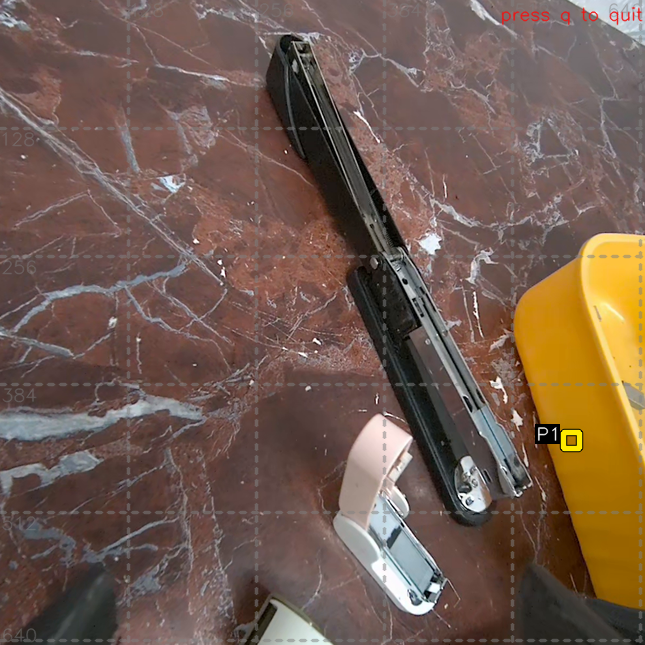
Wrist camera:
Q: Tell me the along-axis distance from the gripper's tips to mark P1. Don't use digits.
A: Fifteen centimetres.
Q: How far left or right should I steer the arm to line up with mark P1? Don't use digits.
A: Sixteen centimetres right.
